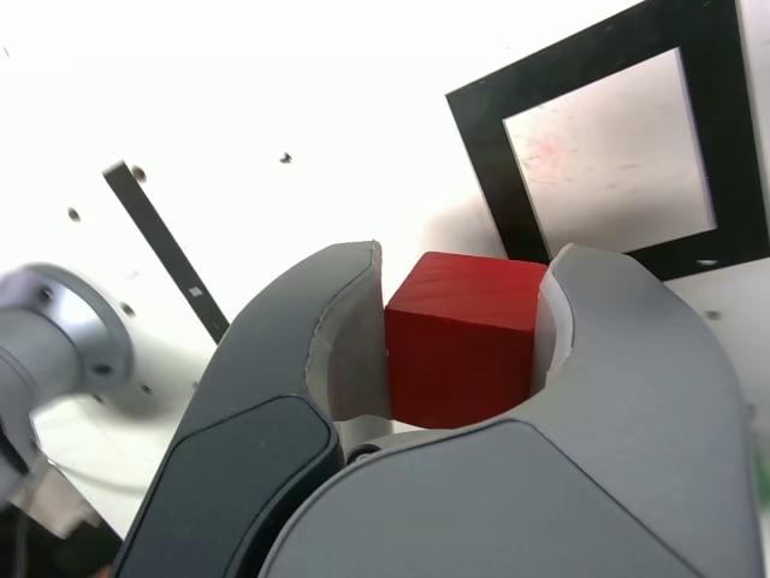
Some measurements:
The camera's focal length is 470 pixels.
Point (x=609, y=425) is 151 millimetres above the work surface.
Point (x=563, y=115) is 0 millimetres above the work surface.
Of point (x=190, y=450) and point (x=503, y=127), point (x=190, y=450) is higher.
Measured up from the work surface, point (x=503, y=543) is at 169 millimetres.
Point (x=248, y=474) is 165 millimetres above the work surface.
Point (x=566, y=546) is 168 millimetres above the work surface.
